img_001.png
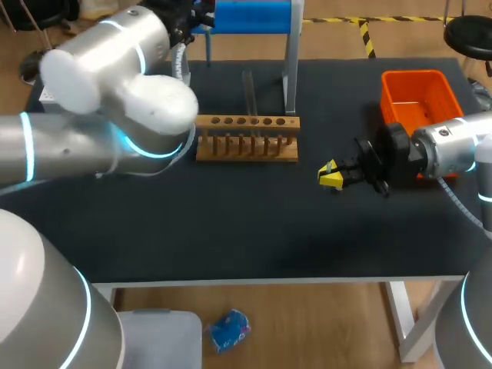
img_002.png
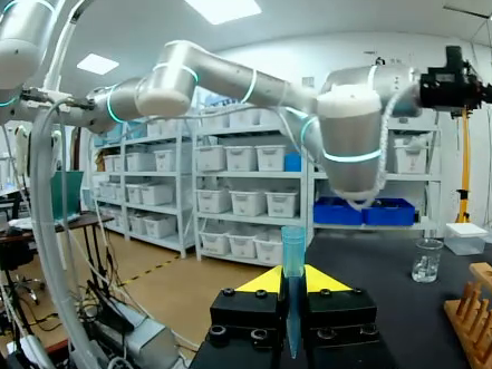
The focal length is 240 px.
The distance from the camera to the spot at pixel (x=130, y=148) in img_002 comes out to 3.33 meters.
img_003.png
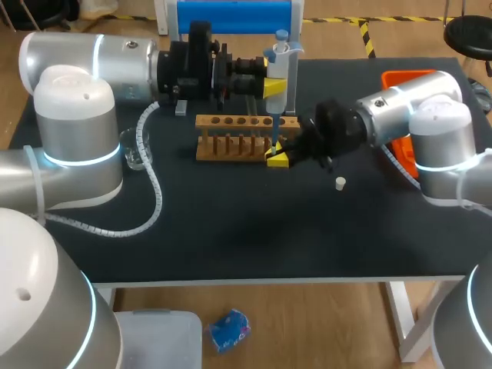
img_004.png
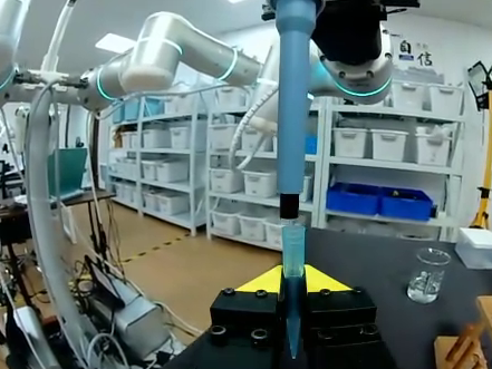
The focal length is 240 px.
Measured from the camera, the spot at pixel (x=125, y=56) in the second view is 2.88 meters away.
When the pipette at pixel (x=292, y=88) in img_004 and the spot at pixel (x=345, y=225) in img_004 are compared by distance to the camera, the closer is the pipette at pixel (x=292, y=88) in img_004.
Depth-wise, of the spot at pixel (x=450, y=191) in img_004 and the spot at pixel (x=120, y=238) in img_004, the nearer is the spot at pixel (x=450, y=191) in img_004.
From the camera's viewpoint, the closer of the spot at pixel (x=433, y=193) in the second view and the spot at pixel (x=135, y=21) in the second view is the spot at pixel (x=433, y=193) in the second view.
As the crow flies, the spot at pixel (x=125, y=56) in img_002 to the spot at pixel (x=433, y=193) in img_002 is 4.40 meters.
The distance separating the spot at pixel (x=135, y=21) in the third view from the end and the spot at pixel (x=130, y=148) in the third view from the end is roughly 1.87 meters.
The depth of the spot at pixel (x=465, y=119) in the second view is 1.19 meters.
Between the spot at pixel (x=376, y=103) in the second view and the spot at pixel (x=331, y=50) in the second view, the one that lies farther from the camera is the spot at pixel (x=331, y=50) in the second view.
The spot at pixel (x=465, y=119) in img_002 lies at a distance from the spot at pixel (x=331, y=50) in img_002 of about 1.66 meters.
